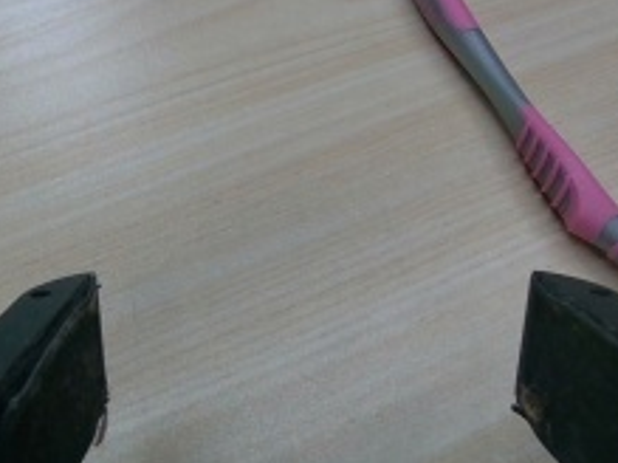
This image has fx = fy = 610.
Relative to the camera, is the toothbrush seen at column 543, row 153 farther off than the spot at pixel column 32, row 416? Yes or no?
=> yes
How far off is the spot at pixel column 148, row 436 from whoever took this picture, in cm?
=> 11.9
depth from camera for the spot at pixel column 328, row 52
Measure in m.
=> 0.187
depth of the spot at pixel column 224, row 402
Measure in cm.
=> 12.4
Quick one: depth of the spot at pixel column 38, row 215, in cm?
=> 14.8
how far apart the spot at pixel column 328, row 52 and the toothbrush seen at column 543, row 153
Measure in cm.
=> 6.8
